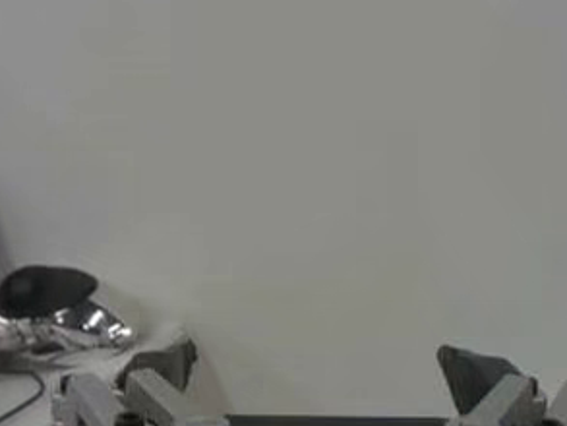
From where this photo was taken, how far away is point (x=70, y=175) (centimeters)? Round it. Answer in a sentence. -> The z-distance from the camera to point (x=70, y=175) is 81 cm.
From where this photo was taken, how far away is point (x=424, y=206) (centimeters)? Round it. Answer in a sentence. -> The z-distance from the camera to point (x=424, y=206) is 67 cm.
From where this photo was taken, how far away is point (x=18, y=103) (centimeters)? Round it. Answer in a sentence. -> The z-distance from the camera to point (x=18, y=103) is 82 cm.
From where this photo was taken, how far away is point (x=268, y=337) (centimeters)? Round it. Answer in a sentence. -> The z-distance from the camera to point (x=268, y=337) is 75 cm.
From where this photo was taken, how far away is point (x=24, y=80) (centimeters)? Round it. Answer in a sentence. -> The z-distance from the camera to point (x=24, y=80) is 81 cm.
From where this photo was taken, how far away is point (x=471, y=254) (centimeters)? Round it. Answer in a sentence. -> The z-distance from the camera to point (x=471, y=254) is 66 cm.
